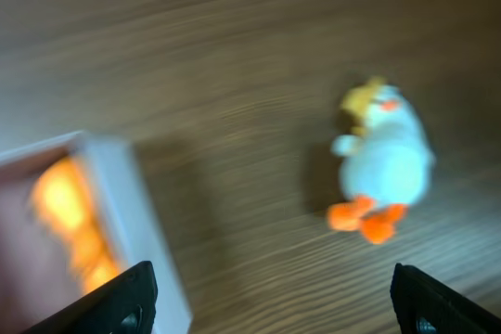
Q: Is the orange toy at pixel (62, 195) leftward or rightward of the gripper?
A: Left.
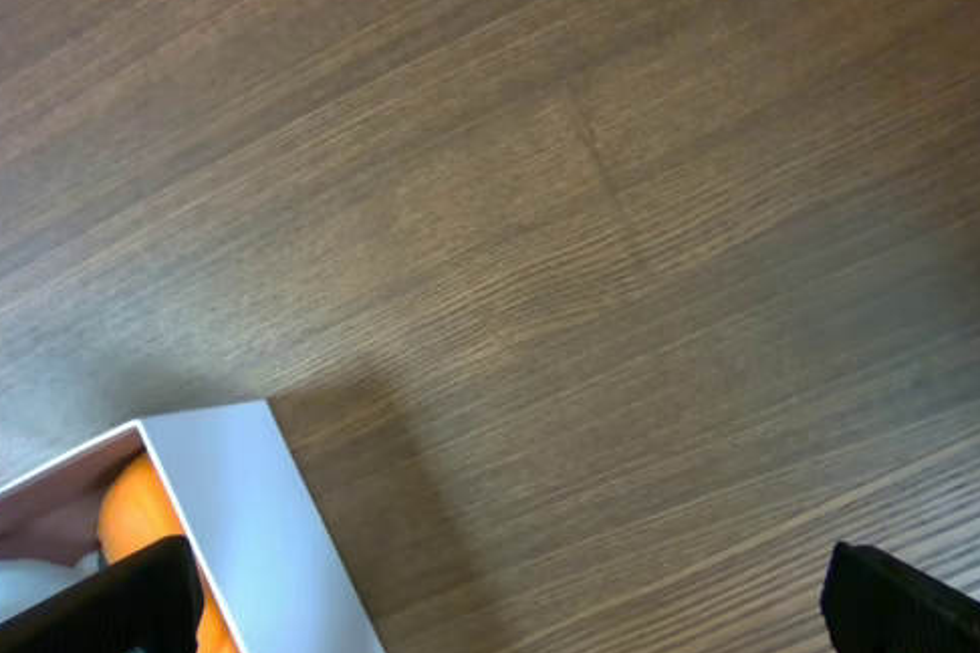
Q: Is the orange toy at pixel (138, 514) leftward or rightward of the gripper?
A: Left.
